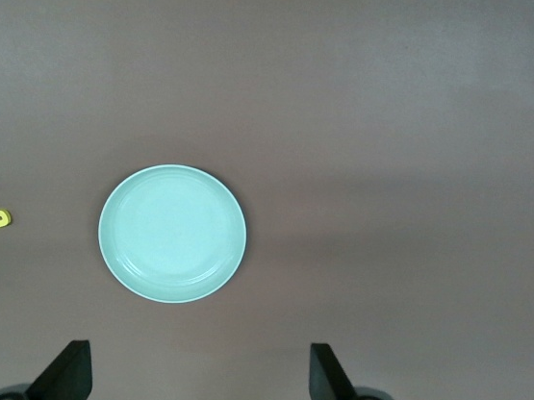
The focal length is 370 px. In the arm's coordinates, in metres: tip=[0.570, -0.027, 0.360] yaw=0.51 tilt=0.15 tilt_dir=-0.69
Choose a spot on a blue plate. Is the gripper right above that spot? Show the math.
Blue plate: at (171, 229)
Going straight down, the gripper lands at: (203, 192)
Gap right in the image ≈ -0.044 m
Gap up in the image ≈ -0.051 m
Image right, in the arm's axes = (cos(yaw), sin(yaw)) = (cos(0.51), sin(0.51)) = (0.873, 0.488)
Image up, in the arm's axes = (-sin(yaw), cos(yaw)) = (-0.488, 0.873)
Move = gap right × image right + gap up × image up = -0.044 × (0.873, 0.488) + (-0.051) × (-0.488, 0.873) = (-0.014, -0.066) m
Target = tip + move = (0.570, -0.027) + (-0.014, -0.066) = (0.556, -0.093) m
Length of the move = √((-0.014)² + (-0.066)²) = 0.067 m
Lined up (within 0.02 m)? 0.067 ≥ 0.02, so no
